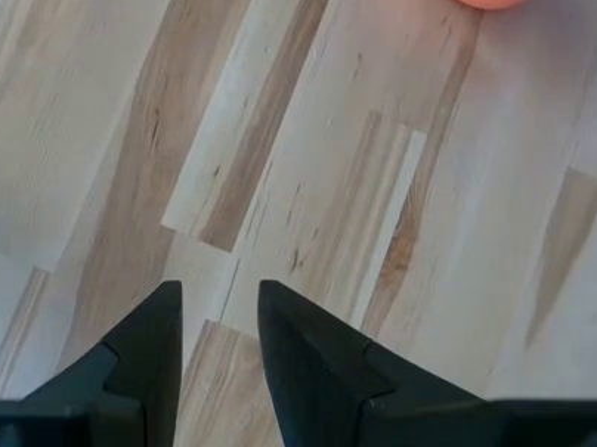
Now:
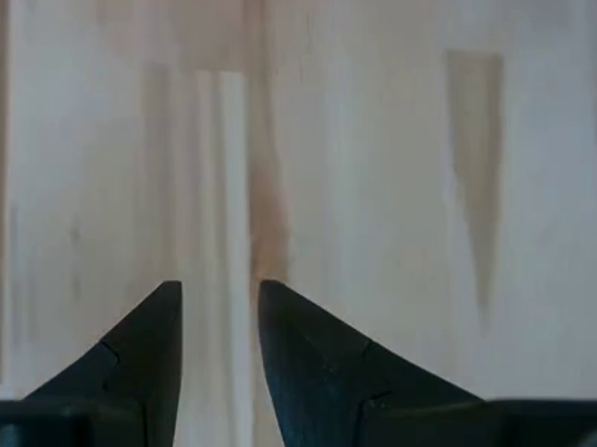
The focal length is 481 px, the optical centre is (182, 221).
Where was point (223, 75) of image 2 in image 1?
[414, 133]
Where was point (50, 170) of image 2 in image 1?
[298, 149]
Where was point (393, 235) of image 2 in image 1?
[485, 270]
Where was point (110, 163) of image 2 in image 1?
[331, 158]
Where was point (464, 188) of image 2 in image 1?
[546, 261]
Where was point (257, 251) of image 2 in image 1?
[396, 243]
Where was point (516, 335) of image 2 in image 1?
[546, 371]
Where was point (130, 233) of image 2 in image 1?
[327, 202]
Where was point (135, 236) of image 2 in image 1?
[329, 205]
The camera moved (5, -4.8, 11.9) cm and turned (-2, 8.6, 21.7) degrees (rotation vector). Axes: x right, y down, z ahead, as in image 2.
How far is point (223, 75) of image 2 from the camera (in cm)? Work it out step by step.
Same point in image 1: (414, 133)
Lens distortion: small
Corrected for the turn = (414, 133) rotated by (2, -8.6, -21.7) degrees = (285, 58)
Shift in x = 285 − 223 = 62 px
Pixels from centre = 285 − 182 = 103 px
Depth = (focal length × move right − pixels from centre × move ahead) / shift = (481 × 5 − 103 × 11.9) / 62 = (2405 − 1225.7) / 62 = 1179.3 / 62 = 19.0 cm
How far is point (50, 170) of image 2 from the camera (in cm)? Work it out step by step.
Same point in image 1: (298, 149)
Lens distortion: small
Corrected for the turn = (298, 149) rotated by (2, -8.6, -21.7) degrees = (189, 110)
Shift in x = 189 − 50 = 139 px
Pixels from centre = 189 − 182 = 7 px
Depth = (focal length × move right − pixels from centre × move ahead) / shift = (481 × 5 − 7 × 11.9) / 139 = (2405 − 83.3) / 139 = 2321.7 / 139 = 16.7 cm
